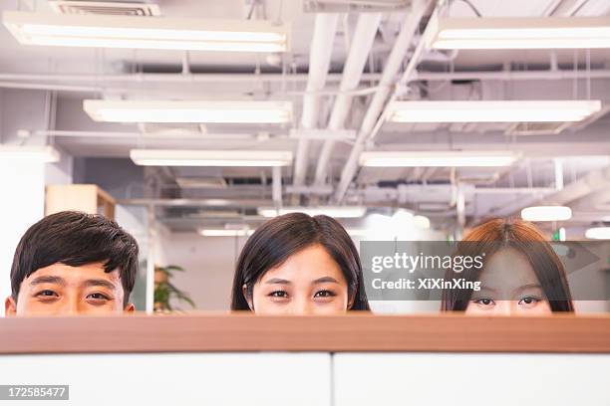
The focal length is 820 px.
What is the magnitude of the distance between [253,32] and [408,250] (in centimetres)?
244

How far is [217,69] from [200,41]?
3237 mm

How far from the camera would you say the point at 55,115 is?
7.32 meters

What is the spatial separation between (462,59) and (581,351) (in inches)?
231

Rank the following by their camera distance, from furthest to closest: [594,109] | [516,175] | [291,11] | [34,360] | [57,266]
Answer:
[516,175] → [291,11] → [594,109] → [57,266] → [34,360]

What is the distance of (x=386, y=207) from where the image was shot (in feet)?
33.6

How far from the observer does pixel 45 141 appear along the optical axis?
712cm

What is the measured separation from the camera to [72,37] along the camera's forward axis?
3.48 m

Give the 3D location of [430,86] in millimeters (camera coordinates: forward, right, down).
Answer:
(6738, 1022, -957)

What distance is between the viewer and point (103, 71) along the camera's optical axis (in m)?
6.08

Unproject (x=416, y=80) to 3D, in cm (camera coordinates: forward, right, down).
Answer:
(650, 88, -97)

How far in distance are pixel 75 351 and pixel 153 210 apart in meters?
8.28

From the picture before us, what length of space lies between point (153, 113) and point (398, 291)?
150 inches

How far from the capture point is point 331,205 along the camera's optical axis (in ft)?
32.4

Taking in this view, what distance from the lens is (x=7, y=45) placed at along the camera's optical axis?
6.14 m

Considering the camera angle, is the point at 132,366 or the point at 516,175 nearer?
the point at 132,366

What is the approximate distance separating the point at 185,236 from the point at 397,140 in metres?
3.90

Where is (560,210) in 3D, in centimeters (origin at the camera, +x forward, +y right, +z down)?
(164, 51, 1)

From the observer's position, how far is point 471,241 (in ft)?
3.64

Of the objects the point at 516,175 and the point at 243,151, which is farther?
the point at 516,175

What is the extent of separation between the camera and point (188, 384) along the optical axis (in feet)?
2.91

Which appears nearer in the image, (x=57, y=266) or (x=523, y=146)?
(x=57, y=266)

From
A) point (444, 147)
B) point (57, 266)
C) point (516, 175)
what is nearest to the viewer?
point (57, 266)
